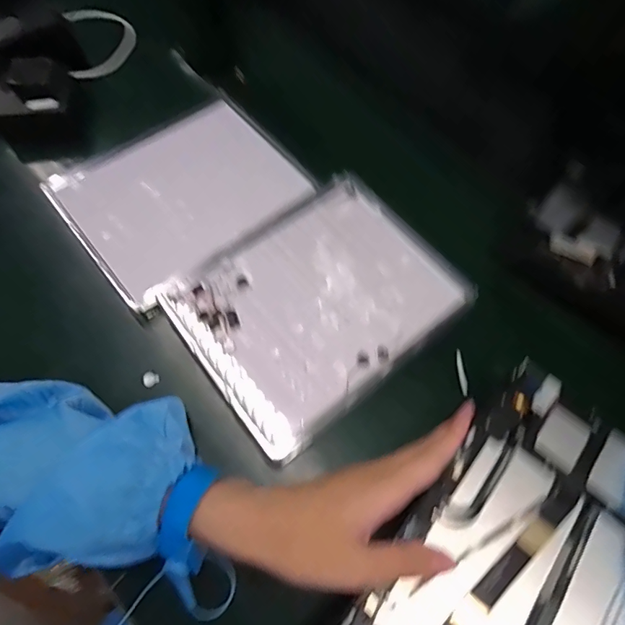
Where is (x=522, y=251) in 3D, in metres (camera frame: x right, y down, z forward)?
(0.195, -0.056, 0.401)

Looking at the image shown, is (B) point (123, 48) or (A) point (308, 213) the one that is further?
(B) point (123, 48)

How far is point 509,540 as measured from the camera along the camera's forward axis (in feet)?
0.880

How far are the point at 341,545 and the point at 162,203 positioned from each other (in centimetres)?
33.8

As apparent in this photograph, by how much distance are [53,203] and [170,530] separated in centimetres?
30.7

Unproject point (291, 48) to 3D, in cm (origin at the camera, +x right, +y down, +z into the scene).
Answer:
(-2.8, -35.1, 57.7)

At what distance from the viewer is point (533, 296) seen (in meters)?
0.384

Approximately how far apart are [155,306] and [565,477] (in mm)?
332

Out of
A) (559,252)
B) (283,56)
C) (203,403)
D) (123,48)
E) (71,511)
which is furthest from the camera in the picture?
(283,56)

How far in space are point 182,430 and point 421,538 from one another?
175 mm

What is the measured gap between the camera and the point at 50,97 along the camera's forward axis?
437 millimetres

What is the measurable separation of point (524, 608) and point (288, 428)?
7.09 inches

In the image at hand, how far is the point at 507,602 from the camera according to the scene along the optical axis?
0.256 m

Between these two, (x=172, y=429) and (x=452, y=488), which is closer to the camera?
(x=452, y=488)

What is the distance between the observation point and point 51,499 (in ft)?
0.858

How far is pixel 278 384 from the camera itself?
0.327 m

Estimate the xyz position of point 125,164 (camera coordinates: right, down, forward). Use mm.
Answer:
(-183, -145, 423)

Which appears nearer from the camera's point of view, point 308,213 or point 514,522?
point 514,522

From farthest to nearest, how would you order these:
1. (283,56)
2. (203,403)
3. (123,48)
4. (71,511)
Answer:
(283,56) → (123,48) → (203,403) → (71,511)

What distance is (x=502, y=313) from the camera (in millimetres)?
392

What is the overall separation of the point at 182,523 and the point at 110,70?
0.470 meters

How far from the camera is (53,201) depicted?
396 millimetres

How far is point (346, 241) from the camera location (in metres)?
0.385
